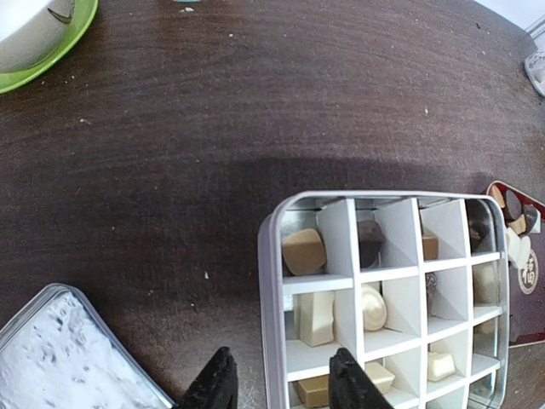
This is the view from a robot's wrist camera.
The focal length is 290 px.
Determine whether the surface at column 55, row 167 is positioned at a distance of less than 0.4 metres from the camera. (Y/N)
Y
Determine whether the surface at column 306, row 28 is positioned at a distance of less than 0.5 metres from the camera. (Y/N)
Y
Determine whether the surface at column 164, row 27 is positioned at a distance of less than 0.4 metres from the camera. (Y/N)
Y
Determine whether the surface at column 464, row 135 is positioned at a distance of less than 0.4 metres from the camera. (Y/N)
Y
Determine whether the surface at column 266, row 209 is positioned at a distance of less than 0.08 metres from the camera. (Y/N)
N
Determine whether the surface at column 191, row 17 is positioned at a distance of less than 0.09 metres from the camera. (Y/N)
N
